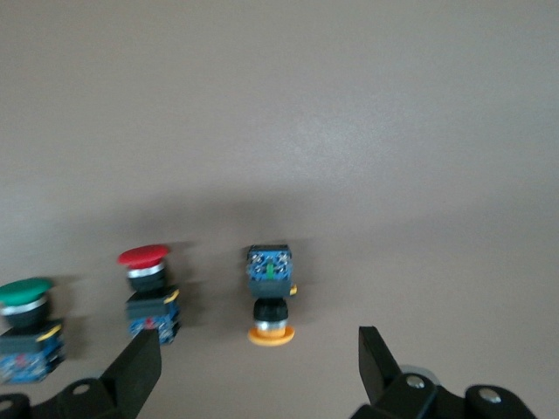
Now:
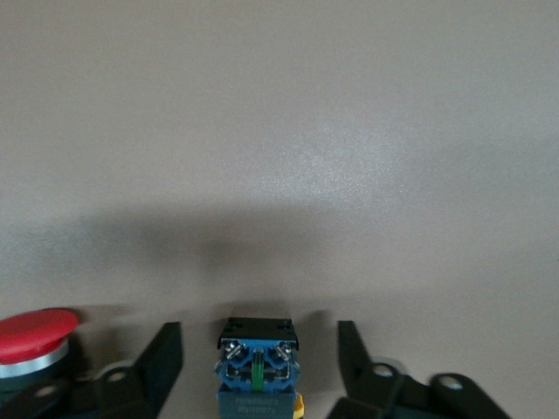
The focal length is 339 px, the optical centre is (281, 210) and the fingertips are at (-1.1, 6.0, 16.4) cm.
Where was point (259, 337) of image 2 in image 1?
[270, 250]
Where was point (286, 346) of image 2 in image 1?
[285, 255]
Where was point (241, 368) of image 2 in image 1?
[261, 267]
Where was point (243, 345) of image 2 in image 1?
[261, 255]
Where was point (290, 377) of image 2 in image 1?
[287, 270]
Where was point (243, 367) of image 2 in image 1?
[262, 267]
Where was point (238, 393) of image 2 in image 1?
[259, 280]
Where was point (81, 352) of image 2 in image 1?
[169, 268]
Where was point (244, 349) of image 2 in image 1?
[262, 257]
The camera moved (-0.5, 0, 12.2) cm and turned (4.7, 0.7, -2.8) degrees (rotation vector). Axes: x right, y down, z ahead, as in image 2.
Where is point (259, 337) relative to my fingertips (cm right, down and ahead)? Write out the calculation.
Match in image 1: (270, 250)
Lens distortion: small
With the camera's turn undone = (270, 250) rotated by (-4.7, -0.7, 2.8) degrees = (263, 278)
Disparity in y = 278 − 337 = -59 px
Pixels from centre = 278 − 210 = 68 px
Depth = (focal length × move down − pixels from centre × move ahead) ÷ disparity = (339 × 0 − 68 × 12.2) ÷ (-59) = (0 − 829.6) ÷ (-59) = -829.6 ÷ (-59) = 14.1 cm
Right of the camera = (x − centre x) × depth ÷ focal length = (259 − 281) × 14.1 ÷ 339 = -0.9 cm
Down from the camera = (y − centre y) × depth ÷ focal length = (337 − 210) × 14.1 ÷ 339 = 5.3 cm
From the fingertips = (right, down, depth) − fingertips = (-0.9, 5.3, 14.1) − (-1.1, 6.0, 16.4) = (0.2, -0.7, -2.3) cm
If I closed now, would that point be between the fingertips? yes
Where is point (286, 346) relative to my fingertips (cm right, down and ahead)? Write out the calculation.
Match in image 1: (285, 255)
Lens distortion: small
With the camera's turn undone = (285, 255) rotated by (-4.7, -0.7, 2.8) degrees = (278, 284)
Disparity in y = 284 − 346 = -62 px
Pixels from centre = 284 − 210 = 74 px
Depth = (focal length × move down − pixels from centre × move ahead) ÷ disparity = (339 × 0 − 74 × 12.2) ÷ (-62) = (0 − 902.8) ÷ (-62) = -902.8 ÷ (-62) = 14.6 cm
Right of the camera = (x − centre x) × depth ÷ focal length = (286 − 281) × 14.6 ÷ 339 = 0.2 cm
Down from the camera = (y − centre y) × depth ÷ focal length = (346 − 210) × 14.6 ÷ 339 = 5.9 cm
From the fingertips = (right, down, depth) − fingertips = (0.2, 5.9, 14.6) − (-1.1, 6.0, 16.4) = (1.3, -0.1, -1.8) cm
If I closed now, would that point be between the fingertips? yes
